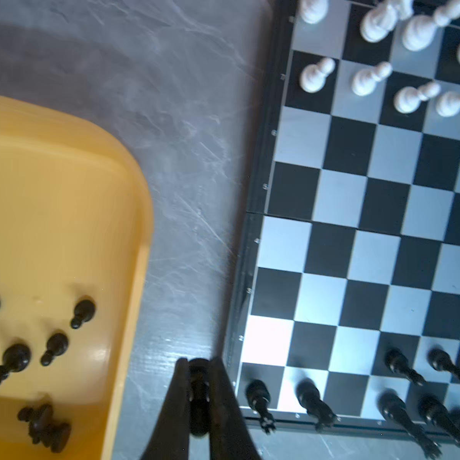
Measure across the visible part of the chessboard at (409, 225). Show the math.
Physical size: about 28.4 cm
Endpoints: (394, 437), (422, 50)
Size in pixels = sqrt((422 - 394)^2 + (437 - 50)^2) = 388 px
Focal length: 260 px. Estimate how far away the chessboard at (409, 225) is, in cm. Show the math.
Depth = focal length * physical size / size in pixels = 260 * 28.4 / 388 = 19.0 cm
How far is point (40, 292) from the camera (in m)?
0.202
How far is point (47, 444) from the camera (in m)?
0.203
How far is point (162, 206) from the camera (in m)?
0.203
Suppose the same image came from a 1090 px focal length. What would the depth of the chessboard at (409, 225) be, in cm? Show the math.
Depth = focal length * physical size / size in pixels = 1090 * 28.4 / 388 = 79.8 cm
